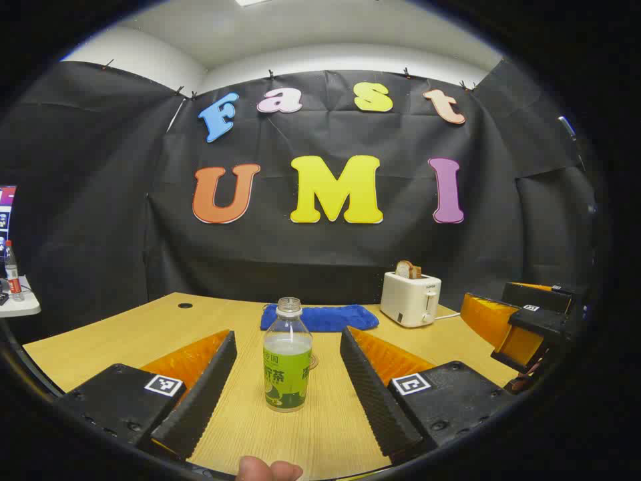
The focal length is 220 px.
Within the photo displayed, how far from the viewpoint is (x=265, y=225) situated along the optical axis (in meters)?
0.75

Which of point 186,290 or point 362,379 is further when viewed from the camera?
point 186,290

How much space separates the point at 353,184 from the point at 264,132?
0.47 meters

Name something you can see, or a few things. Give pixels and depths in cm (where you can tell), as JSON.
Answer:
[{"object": "table", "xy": [127, 341], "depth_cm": 27.1}, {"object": "coaster", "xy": [314, 363]}, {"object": "bottle", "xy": [288, 355], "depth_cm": 19.8}]

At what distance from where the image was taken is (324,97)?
2.668 feet

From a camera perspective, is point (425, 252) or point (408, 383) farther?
point (425, 252)

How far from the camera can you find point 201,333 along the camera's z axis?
413mm

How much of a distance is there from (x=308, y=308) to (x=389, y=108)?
1.03 m

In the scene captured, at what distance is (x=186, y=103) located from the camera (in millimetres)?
831

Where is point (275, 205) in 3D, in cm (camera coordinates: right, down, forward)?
(-16.2, -14.7, 75.8)

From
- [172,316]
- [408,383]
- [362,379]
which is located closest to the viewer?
[408,383]

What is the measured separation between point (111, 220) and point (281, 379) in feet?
2.96

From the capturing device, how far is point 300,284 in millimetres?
728

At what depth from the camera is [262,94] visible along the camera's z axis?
0.84 meters

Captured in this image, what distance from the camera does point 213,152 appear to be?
0.80 metres

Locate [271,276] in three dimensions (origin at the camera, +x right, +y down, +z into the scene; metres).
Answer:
(-0.172, 0.144, 0.729)

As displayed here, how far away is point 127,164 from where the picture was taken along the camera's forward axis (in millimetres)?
593

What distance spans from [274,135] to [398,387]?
96.7 centimetres
